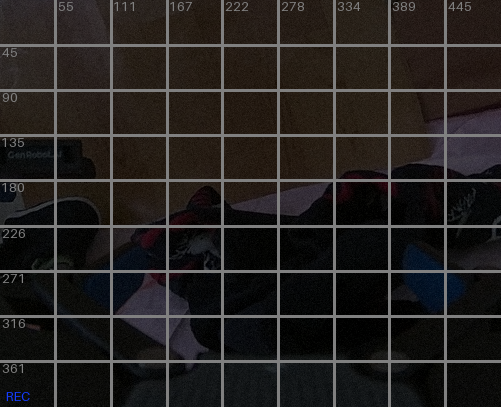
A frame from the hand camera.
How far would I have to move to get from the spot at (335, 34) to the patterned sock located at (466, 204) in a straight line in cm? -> 36.8 cm
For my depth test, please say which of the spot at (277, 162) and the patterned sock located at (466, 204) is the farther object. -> I think the spot at (277, 162).
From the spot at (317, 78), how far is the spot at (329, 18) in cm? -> My estimate is 9.5 cm.
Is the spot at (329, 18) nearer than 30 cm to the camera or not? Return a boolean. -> False
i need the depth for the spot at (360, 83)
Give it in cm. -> Looks like 56.8 cm.
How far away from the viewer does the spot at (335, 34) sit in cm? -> It's roughly 54.9 cm from the lens.
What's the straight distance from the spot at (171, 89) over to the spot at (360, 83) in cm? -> It's about 30.7 cm.
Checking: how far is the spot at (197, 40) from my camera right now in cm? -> Approximately 59.7 cm.
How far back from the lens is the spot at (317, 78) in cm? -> About 58.0 cm.
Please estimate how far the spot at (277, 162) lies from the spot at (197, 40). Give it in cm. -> It comes to 23.8 cm.
